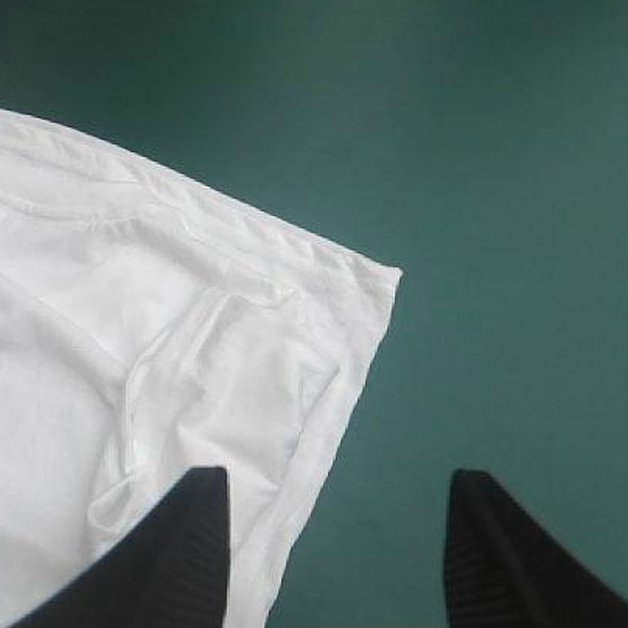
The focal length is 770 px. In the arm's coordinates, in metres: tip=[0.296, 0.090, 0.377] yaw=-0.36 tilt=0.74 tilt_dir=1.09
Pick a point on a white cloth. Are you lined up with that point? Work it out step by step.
White cloth: pixel (72, 325)
Where the gripper would land, going straight down: (266, 592)
Offset right in the image ~ -0.113 m
Offset up in the image ~ 0.135 m
Image right, in the arm's axes = (cos(yaw), sin(yaw)) = (cos(-0.36), sin(-0.36)) = (0.936, -0.352)
Image up, in the arm's axes = (-sin(yaw), cos(yaw)) = (0.352, 0.936)
Move = offset right * image right + offset up * image up = -0.113 * (0.936, -0.352) + 0.135 * (0.352, 0.936) = (-0.058, 0.166) m
Goal = tip + move = (0.296, 0.090) + (-0.058, 0.166) = (0.238, 0.256) m
Length of the move = sqrt((-0.058)**2 + 0.166**2) = 0.176 m
Lined up (within 0.02 m)? 0.176 >= 0.02, so no
